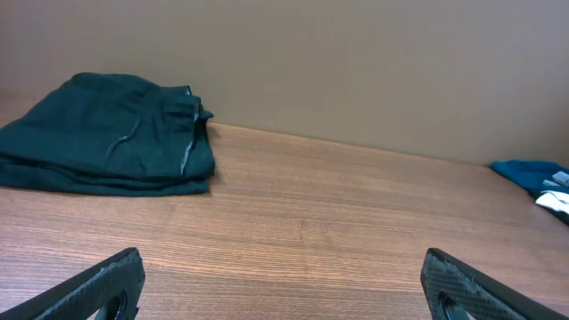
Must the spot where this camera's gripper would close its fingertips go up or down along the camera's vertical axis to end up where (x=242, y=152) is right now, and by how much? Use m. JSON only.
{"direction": "up", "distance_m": 0.049}

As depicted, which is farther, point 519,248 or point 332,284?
point 519,248

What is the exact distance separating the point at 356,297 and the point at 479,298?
26.2 centimetres

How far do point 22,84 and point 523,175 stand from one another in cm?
107.4

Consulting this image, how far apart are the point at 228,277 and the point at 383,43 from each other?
490 millimetres

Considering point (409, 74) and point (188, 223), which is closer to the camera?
point (188, 223)

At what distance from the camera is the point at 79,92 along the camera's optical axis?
467 millimetres

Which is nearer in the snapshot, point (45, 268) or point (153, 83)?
point (45, 268)

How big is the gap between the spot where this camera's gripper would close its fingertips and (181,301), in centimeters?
21.2

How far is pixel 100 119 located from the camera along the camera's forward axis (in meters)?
0.454

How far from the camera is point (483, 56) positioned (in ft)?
1.874

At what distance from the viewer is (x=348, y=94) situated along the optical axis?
59.6 centimetres

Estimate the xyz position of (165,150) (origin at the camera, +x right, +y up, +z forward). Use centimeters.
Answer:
(-17.8, 1.5, 43.1)

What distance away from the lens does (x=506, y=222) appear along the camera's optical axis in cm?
50.6

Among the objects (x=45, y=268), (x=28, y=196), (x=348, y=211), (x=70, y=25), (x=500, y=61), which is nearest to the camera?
(x=45, y=268)

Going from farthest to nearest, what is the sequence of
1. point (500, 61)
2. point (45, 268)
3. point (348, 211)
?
1. point (500, 61)
2. point (348, 211)
3. point (45, 268)

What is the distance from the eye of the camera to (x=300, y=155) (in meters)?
0.564

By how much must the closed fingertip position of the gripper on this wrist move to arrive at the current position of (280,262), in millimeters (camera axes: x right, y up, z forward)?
(-4, -80, 228)

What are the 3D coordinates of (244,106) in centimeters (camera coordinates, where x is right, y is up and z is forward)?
(-8.4, 11.2, 59.5)

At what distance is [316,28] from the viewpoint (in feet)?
1.713

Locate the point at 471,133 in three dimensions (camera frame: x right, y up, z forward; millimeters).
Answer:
(438, 63, 672)

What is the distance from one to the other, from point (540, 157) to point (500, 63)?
1.058ft

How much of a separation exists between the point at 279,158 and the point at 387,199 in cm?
20.1

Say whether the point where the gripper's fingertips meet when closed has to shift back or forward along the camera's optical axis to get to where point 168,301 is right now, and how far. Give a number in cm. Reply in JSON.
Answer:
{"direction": "forward", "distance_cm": 16.2}

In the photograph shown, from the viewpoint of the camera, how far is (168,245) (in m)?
0.311

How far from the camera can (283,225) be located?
1.242 feet

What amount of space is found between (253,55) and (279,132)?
170 millimetres
